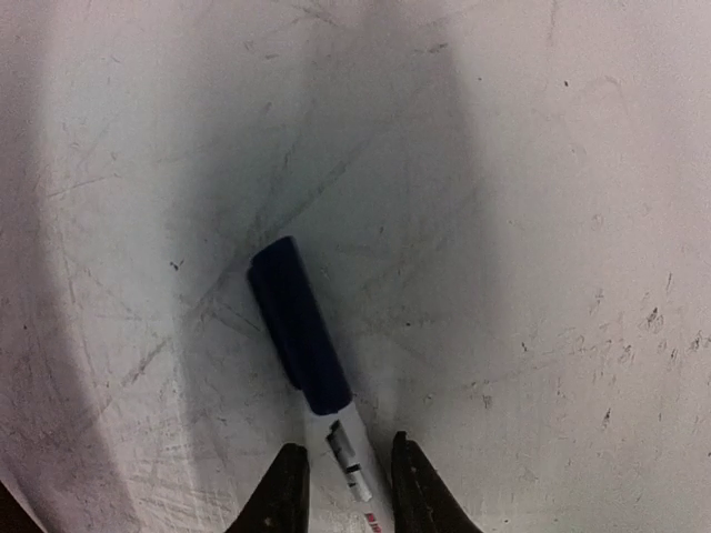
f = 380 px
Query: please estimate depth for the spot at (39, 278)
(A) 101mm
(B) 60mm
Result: A
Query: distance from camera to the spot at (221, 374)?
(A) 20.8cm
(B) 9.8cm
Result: B
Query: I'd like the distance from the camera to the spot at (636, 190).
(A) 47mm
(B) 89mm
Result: B
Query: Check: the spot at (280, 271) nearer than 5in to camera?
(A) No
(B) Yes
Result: B
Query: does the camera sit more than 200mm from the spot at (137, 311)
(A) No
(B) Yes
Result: A
